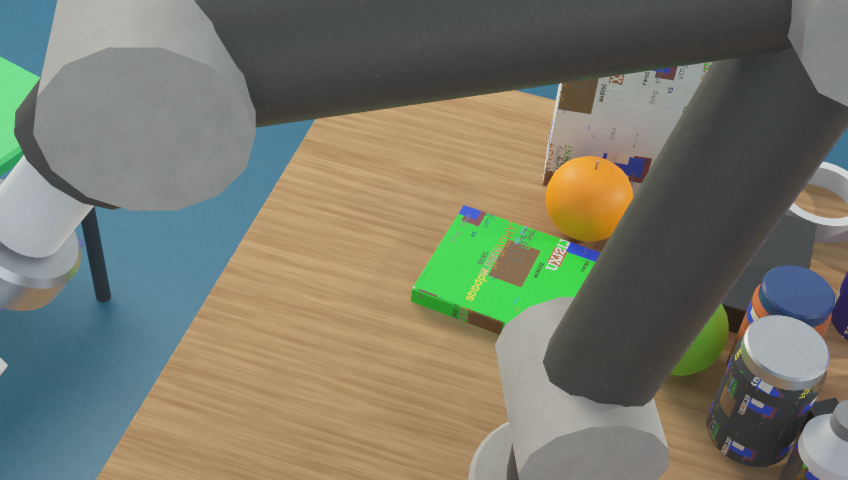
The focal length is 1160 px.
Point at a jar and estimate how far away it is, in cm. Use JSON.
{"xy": [768, 390], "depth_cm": 88.2}
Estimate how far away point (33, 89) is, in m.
0.593
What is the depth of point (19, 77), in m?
1.907
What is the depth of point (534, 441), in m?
0.758
